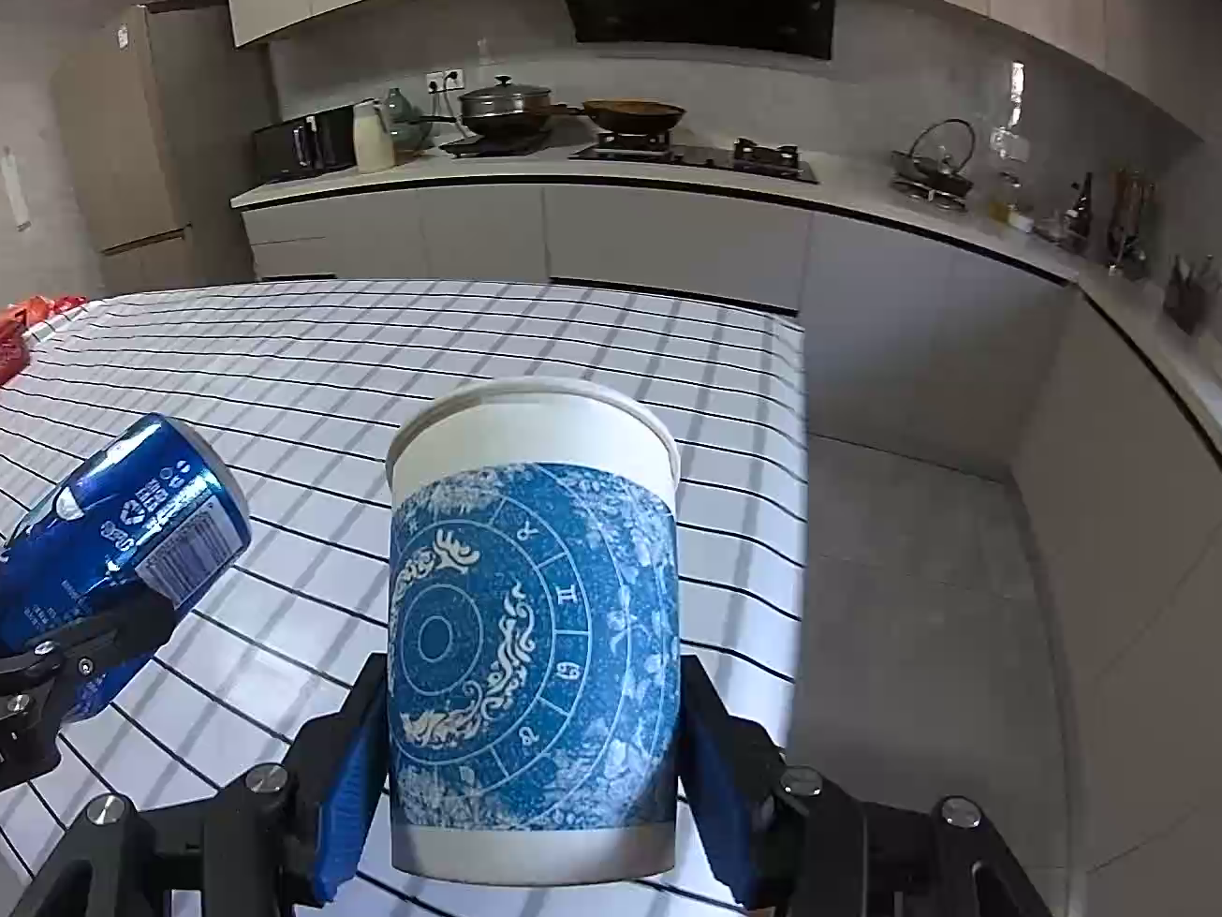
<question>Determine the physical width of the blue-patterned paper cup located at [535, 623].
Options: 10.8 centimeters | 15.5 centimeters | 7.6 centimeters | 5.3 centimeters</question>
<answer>5.3 centimeters</answer>
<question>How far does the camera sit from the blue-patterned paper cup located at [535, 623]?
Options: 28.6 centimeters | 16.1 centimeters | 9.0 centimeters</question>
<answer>9.0 centimeters</answer>
